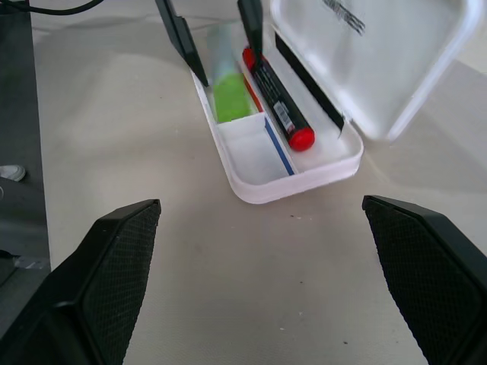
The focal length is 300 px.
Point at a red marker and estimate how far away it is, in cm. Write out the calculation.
Pixel: (278, 106)
Endpoints: (267, 103), (287, 92)
Apparent size = √((287 - 267)² + (103 - 92)²) = 23 px
Actual size ≈ 1.7 cm
Depth = focal length · actual size / apparent size = 300 · 1.7 / 23 = 22.2 cm
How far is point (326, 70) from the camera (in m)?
0.230
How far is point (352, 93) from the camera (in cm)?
20.9
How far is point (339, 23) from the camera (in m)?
0.206
